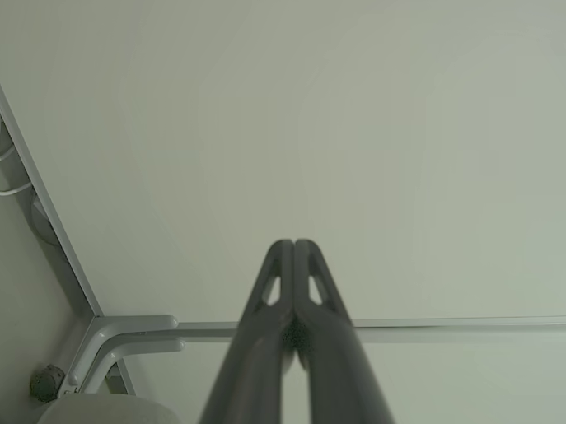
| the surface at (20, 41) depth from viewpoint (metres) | 0.59 |
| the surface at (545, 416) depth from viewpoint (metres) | 1.01 |
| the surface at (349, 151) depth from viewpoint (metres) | 0.67 |
